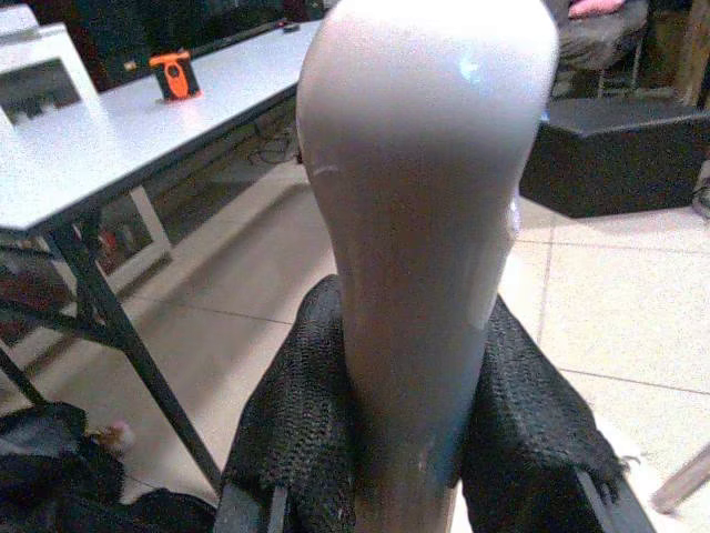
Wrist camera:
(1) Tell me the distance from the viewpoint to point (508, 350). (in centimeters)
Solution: 6.8 centimeters
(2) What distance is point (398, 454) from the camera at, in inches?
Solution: 2.6 inches
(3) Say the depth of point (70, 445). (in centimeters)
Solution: 85.7 centimeters
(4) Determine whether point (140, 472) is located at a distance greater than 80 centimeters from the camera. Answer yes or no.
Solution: Yes
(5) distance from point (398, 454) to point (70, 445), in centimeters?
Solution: 101.3 centimeters
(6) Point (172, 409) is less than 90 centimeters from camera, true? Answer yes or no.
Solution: Yes
